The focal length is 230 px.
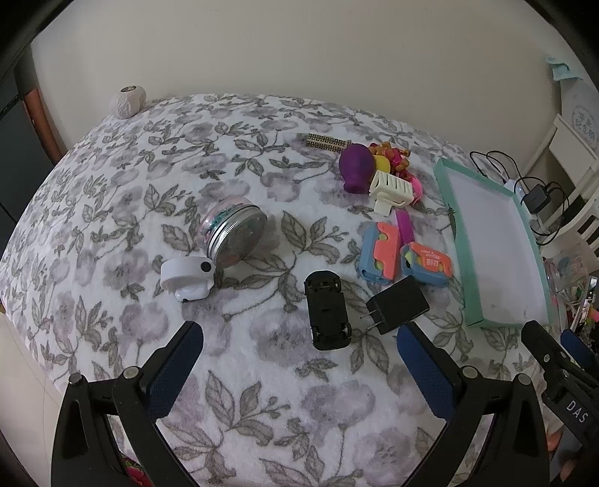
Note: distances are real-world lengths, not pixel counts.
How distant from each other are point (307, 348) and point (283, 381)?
39 millimetres

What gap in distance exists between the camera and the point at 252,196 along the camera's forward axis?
0.937 ft

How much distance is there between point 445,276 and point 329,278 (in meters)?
0.140

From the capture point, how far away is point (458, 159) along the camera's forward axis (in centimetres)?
39.3

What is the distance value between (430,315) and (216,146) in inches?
15.77

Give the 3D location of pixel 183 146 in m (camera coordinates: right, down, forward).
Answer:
(-0.205, -0.199, 0.341)

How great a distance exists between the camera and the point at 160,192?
0.284 metres

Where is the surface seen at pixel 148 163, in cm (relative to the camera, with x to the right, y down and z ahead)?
(-26.3, -16.4, 31.8)

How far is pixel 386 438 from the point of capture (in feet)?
0.519

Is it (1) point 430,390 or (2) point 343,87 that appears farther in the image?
(2) point 343,87

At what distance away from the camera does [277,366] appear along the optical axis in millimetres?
192

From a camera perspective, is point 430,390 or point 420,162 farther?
point 420,162

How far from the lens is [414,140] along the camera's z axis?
400 millimetres

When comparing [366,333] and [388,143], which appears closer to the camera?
[366,333]

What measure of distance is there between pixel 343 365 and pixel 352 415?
0.051 metres

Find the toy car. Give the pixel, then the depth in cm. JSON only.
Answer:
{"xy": [328, 309], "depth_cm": 19.9}

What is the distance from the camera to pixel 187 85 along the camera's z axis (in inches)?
18.25

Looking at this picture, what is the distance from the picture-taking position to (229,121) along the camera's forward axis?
383mm
